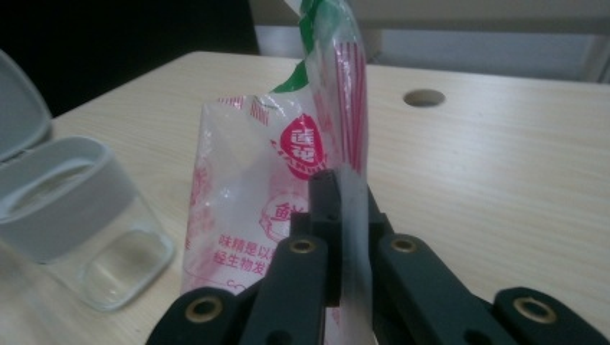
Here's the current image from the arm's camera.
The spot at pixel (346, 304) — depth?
The depth of the spot at pixel (346, 304) is 3.0 inches.
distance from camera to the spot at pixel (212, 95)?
The z-distance from the camera to the spot at pixel (212, 95) is 19.9 inches.
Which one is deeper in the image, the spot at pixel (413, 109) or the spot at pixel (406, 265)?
Comparing the spot at pixel (406, 265) with the spot at pixel (413, 109), the object at greater depth is the spot at pixel (413, 109).
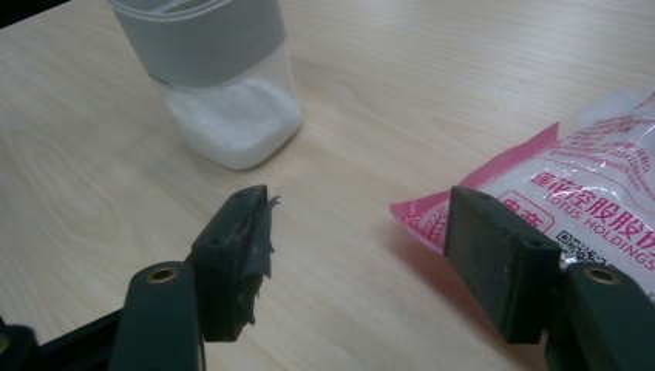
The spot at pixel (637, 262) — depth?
The depth of the spot at pixel (637, 262) is 4.3 inches.
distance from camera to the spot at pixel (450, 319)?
The z-distance from the camera to the spot at pixel (450, 319) is 6.1 inches.
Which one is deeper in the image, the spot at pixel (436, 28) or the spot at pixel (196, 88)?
Comparing the spot at pixel (196, 88) with the spot at pixel (436, 28), the object at greater depth is the spot at pixel (436, 28).
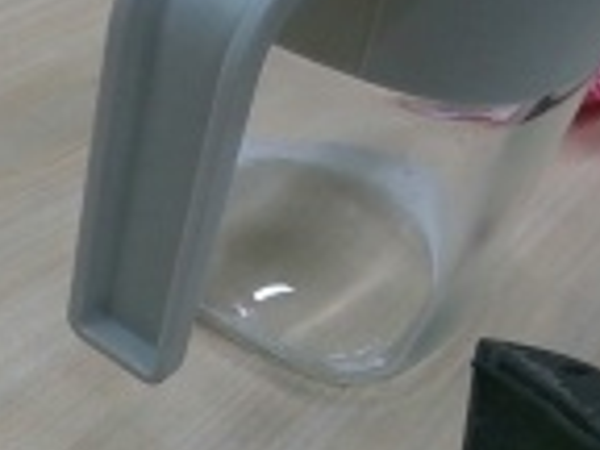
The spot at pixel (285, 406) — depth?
The depth of the spot at pixel (285, 406) is 7.2 inches.
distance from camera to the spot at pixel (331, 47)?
The z-distance from the camera to the spot at pixel (331, 47) is 5.7 inches.
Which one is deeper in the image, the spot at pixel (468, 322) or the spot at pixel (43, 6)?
Comparing the spot at pixel (43, 6) with the spot at pixel (468, 322), the object at greater depth is the spot at pixel (43, 6).
